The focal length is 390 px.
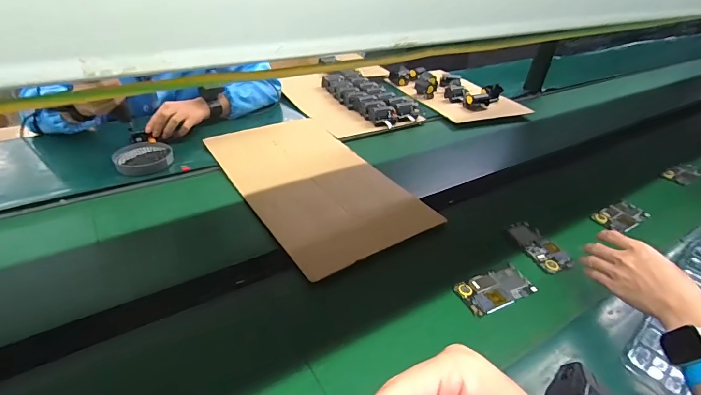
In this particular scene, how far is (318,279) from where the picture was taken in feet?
1.96

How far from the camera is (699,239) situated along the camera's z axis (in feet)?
2.33

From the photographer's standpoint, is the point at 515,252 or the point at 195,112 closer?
the point at 515,252

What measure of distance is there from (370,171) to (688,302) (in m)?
0.57

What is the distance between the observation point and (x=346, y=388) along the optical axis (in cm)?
46.8

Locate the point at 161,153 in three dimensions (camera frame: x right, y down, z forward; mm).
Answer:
(-408, -94, 829)

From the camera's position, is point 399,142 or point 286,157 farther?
point 399,142

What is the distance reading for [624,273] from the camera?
533 millimetres

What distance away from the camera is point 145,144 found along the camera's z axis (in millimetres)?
855

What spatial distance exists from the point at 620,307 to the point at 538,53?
0.98 m

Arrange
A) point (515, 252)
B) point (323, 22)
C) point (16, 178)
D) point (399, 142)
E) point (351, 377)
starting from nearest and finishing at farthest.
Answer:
point (351, 377) → point (515, 252) → point (16, 178) → point (323, 22) → point (399, 142)

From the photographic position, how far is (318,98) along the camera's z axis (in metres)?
1.20

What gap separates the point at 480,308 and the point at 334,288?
24.1cm

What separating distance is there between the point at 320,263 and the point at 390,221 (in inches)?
6.67

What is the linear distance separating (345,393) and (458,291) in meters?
0.23

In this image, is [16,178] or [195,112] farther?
[195,112]

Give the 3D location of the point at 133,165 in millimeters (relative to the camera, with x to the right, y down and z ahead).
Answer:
(-450, -67, 800)

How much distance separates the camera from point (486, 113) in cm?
123.0

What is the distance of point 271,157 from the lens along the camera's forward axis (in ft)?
2.93

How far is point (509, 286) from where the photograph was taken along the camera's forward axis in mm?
612

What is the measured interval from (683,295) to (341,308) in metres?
0.47

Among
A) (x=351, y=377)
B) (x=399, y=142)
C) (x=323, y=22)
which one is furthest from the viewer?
(x=399, y=142)

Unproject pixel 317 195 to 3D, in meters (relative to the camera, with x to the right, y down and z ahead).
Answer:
(-0.067, -0.003, 0.779)
